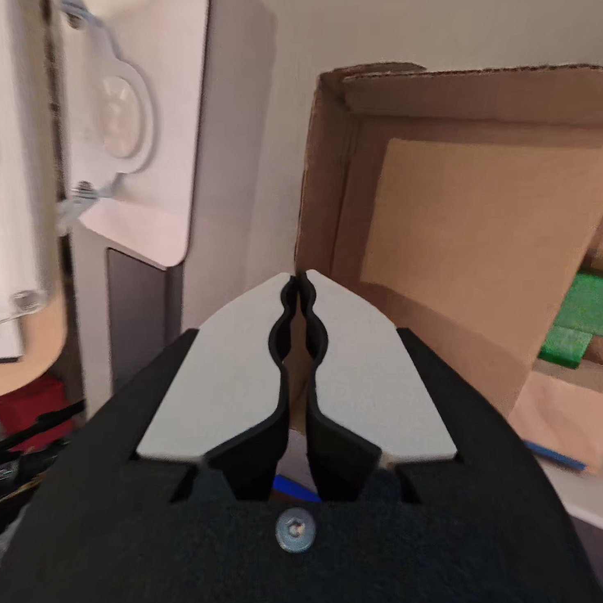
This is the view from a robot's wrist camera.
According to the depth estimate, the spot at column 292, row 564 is 4.6 centimetres from the camera.
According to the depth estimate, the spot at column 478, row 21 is 15.7 centimetres from the camera.
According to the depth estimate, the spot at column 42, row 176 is 16.1 centimetres from the camera.
